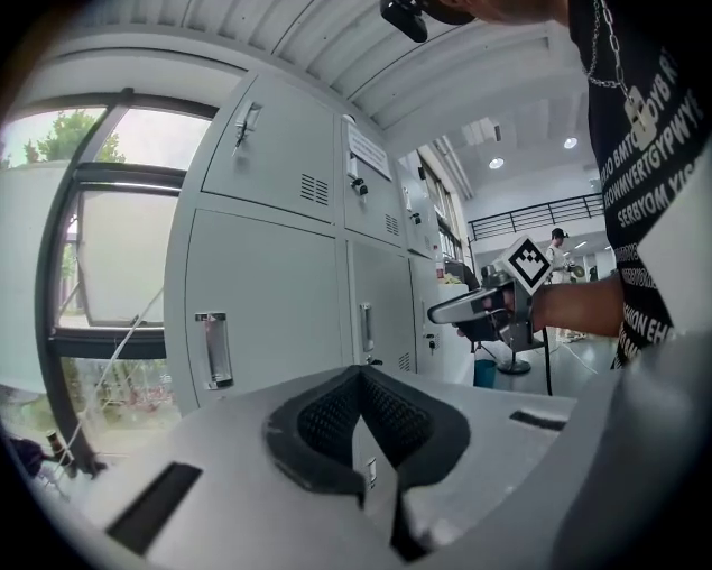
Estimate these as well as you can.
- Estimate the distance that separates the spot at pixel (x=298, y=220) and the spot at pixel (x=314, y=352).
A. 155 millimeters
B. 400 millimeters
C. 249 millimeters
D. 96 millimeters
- C
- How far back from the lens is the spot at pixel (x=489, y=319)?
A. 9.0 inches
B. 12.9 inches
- A
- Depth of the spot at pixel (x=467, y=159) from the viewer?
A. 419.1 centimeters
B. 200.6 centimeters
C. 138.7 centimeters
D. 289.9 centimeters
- A
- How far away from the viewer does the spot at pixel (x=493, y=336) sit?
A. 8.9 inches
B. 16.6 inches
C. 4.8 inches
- A
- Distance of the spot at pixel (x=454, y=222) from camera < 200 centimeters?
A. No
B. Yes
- A
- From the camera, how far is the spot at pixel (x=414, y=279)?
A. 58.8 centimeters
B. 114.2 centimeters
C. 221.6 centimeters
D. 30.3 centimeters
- A
